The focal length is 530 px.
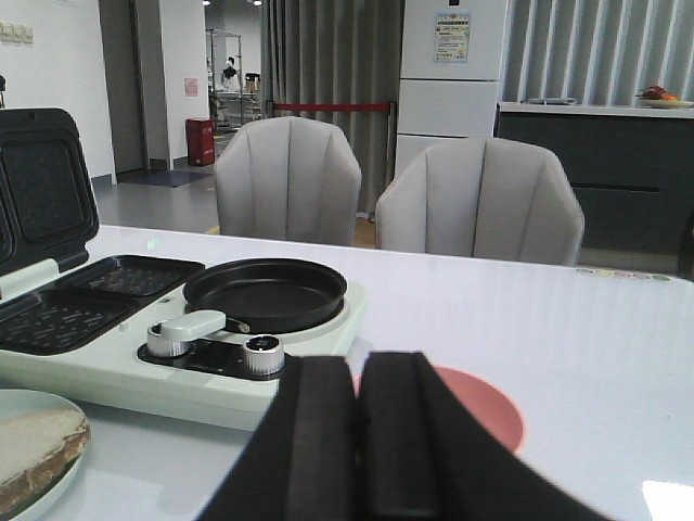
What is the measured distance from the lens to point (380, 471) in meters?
0.08

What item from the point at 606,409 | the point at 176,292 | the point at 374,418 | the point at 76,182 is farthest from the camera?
the point at 76,182

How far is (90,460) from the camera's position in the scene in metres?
0.40

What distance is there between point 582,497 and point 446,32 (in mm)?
3029

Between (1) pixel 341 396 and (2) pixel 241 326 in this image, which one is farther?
(2) pixel 241 326

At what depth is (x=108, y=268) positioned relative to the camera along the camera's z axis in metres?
0.64

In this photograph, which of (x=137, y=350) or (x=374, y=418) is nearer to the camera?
(x=374, y=418)

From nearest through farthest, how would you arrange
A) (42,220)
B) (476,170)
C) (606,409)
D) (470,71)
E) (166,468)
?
1. (166,468)
2. (606,409)
3. (42,220)
4. (476,170)
5. (470,71)

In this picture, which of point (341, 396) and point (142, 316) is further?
point (142, 316)

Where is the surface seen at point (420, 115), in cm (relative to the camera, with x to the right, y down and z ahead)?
(45.8, -79.7, 322.4)

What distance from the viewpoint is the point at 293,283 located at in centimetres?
60.6

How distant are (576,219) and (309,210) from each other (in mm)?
921

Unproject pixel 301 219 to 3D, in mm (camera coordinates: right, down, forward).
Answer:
(-147, -98, 1861)

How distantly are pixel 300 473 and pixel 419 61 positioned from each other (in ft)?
10.78

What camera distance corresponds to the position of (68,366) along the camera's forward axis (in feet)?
1.41

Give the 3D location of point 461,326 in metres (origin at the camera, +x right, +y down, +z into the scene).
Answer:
(0.142, 0.095, 0.648)

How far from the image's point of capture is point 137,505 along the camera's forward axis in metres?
0.36

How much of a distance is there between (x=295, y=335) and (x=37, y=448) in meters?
0.21

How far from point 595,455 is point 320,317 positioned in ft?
0.83

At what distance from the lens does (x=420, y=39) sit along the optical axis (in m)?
3.09

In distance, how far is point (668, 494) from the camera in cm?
38.7

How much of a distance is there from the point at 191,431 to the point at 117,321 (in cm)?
13.1

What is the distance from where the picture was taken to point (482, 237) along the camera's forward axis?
133.9 cm
